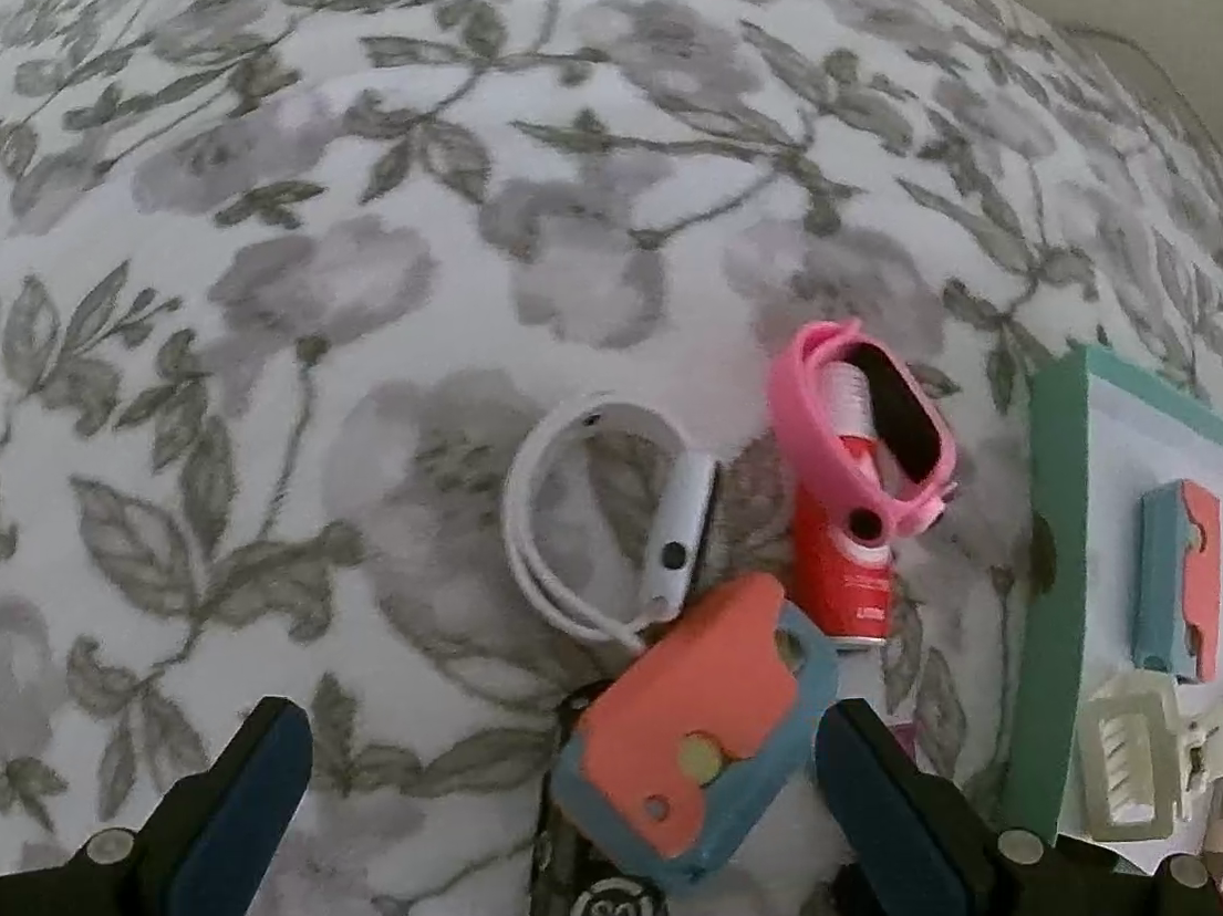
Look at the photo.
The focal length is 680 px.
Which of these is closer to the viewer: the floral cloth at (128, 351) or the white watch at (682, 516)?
the white watch
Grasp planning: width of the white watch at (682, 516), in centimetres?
4.7 cm
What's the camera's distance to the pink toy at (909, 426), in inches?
6.5 in
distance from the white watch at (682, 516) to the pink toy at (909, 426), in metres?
0.077 m
